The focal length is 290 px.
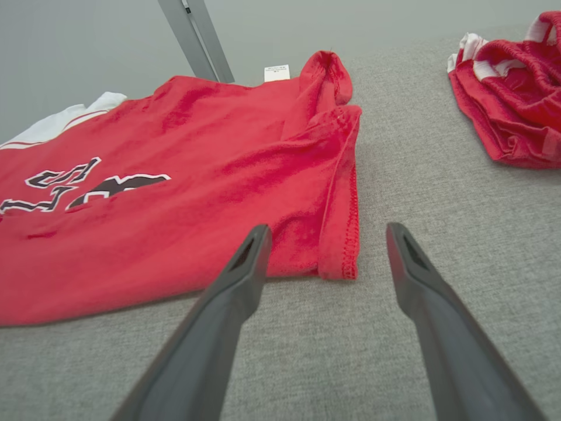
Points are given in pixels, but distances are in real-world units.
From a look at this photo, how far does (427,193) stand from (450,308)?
0.106 metres

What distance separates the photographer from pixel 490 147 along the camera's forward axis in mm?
160

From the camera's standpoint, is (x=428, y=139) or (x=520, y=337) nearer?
(x=520, y=337)

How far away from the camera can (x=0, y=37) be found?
0.578m

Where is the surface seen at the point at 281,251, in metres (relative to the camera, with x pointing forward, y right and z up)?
(0.148, 0.001, -0.021)

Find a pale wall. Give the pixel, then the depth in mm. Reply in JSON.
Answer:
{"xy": [61, 47], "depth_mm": 593}

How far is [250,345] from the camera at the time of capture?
132 mm

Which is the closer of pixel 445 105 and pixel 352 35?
pixel 445 105

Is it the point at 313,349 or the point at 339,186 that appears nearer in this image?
the point at 313,349

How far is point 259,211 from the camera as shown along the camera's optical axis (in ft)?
0.540

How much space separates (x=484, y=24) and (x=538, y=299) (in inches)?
25.91

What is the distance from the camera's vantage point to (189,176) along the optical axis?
202 mm

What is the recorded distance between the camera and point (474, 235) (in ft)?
0.439

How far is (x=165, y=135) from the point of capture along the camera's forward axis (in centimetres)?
26.4

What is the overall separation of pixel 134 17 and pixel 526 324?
0.706m

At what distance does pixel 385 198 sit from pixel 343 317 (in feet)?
0.240

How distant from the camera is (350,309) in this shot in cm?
13.0

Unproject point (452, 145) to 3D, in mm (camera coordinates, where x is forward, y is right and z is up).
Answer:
(175, 112, 43)
